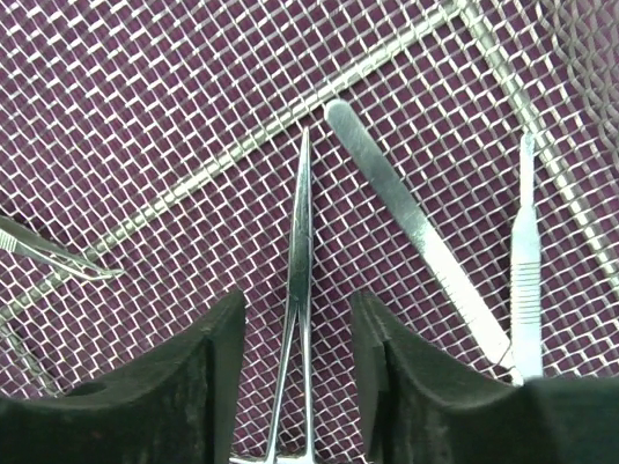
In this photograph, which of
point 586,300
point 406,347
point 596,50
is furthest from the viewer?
point 586,300

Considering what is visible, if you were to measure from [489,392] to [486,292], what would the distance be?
0.344 feet

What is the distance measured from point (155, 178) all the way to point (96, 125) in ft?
0.091

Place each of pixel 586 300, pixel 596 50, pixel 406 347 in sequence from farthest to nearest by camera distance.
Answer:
1. pixel 586 300
2. pixel 596 50
3. pixel 406 347

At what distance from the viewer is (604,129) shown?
0.455 feet

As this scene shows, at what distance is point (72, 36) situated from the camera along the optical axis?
0.503 feet

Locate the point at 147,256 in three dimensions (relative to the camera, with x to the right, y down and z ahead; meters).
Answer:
(-0.059, 0.009, 0.168)

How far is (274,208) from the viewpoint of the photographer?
0.160m

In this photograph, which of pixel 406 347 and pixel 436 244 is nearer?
pixel 406 347

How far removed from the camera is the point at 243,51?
0.486ft

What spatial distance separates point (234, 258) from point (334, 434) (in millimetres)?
81

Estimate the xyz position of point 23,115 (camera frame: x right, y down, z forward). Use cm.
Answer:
(-10.0, -4.1, 16.1)

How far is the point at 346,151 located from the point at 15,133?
11.7 cm

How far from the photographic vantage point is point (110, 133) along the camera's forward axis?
16.2cm

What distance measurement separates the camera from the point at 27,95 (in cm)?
16.0

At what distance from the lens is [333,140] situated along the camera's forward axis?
0.152m

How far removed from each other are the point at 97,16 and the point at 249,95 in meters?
0.056

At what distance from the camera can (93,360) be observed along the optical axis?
0.597 ft

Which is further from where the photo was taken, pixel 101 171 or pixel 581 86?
pixel 101 171

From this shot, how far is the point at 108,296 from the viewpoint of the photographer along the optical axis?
0.176m

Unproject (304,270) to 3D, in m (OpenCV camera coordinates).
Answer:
(-0.002, 0.013, 0.161)

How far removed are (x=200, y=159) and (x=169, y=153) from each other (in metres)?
0.011

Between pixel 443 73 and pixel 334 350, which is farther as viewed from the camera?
pixel 334 350
